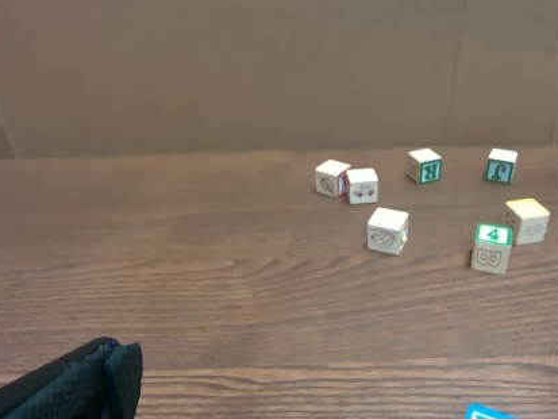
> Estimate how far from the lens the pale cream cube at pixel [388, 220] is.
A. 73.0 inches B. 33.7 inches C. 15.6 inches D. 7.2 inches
C.
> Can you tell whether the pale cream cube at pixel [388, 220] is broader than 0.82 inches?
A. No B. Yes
B.
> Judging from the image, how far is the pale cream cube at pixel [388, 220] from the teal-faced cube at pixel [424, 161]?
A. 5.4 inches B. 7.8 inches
A.
